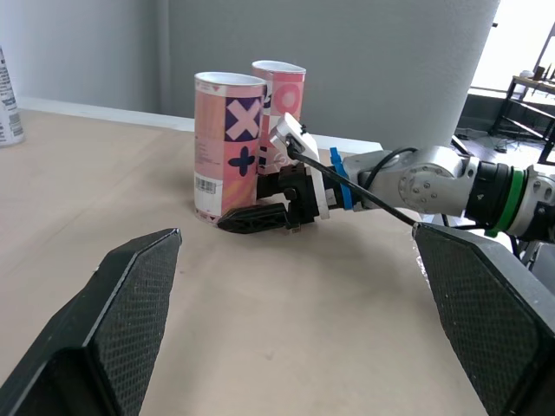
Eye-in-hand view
How far is the surface at (54,226) from me, looking through this camera? [m] Roughly is fine. Reply in plain English. The surface at (54,226) is at a depth of 0.33 meters.
What's the distance to the surface at (289,176) from the camera position? [m] Roughly is fine. Reply in plain English. Seen from the camera, the surface at (289,176) lies at a depth of 0.35 meters.
Range to the surface at (62,251)? [m] Roughly is fine. Reply in plain English. By my estimate, the surface at (62,251) is 0.30 meters from the camera.
Is the surface at (417,334) nearer the camera than the surface at (177,354), or is it the reverse? Reply in plain English. For the surface at (417,334) versus the surface at (177,354), closer to the camera is the surface at (177,354).
What distance separates the surface at (403,341) from the camera? [m] Roughly is fine. Reply in plain English. The range from the camera to the surface at (403,341) is 0.25 meters.
